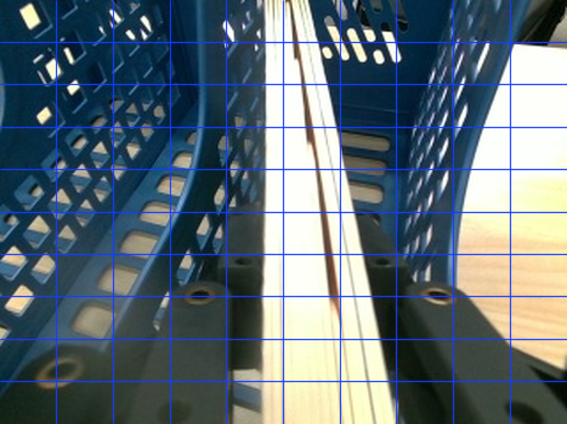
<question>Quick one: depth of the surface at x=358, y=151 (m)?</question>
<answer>0.266</answer>
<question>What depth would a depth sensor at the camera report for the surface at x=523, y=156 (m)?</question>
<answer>0.268</answer>
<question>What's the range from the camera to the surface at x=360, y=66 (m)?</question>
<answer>0.256</answer>
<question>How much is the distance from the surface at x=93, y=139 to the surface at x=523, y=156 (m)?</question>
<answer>0.272</answer>
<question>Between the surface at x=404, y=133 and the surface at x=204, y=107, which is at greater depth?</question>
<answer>surface at x=404, y=133</answer>
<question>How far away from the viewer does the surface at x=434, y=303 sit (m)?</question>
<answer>0.071</answer>
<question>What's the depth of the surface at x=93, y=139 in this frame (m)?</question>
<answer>0.198</answer>
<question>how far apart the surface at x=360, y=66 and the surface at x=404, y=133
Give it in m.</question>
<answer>0.057</answer>
